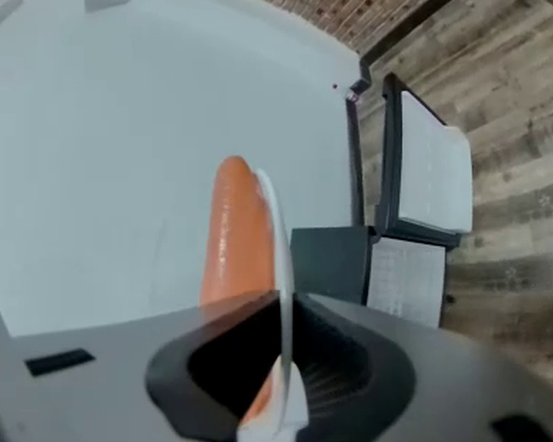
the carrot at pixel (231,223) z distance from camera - 126 mm
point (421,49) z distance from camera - 755 mm
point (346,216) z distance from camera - 1000 mm
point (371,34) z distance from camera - 885 mm
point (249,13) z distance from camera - 743 mm
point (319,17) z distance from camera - 840 mm
